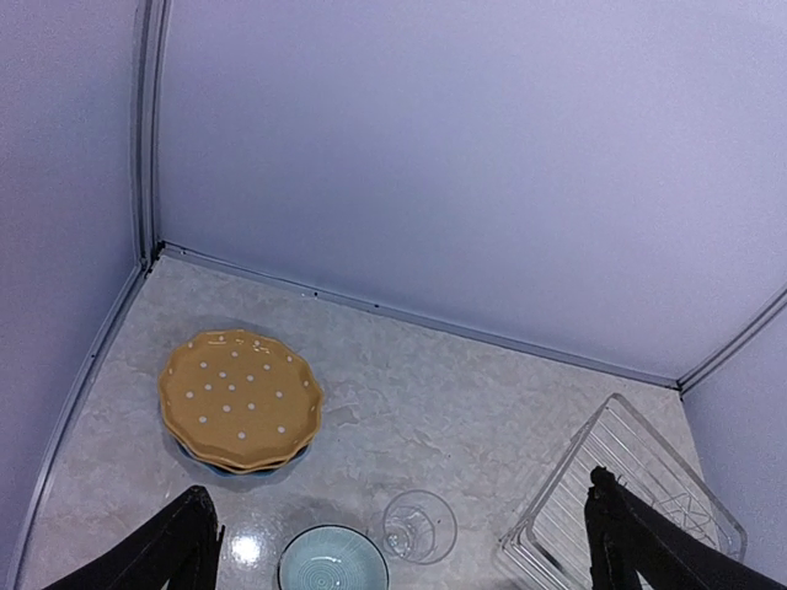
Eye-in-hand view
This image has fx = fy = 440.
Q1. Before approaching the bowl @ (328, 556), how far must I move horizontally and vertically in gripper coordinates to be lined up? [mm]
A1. left 70 mm / down 336 mm

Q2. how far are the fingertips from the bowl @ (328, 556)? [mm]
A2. 385 mm

